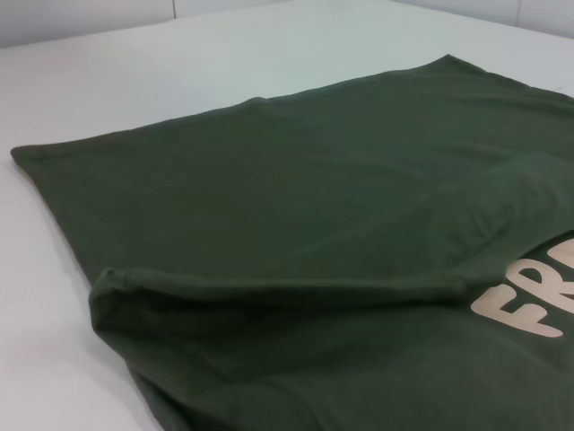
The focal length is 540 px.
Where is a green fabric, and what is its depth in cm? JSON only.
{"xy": [288, 255], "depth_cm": 33.5}
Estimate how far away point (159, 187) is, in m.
0.413
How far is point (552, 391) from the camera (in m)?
0.245
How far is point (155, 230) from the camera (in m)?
0.363
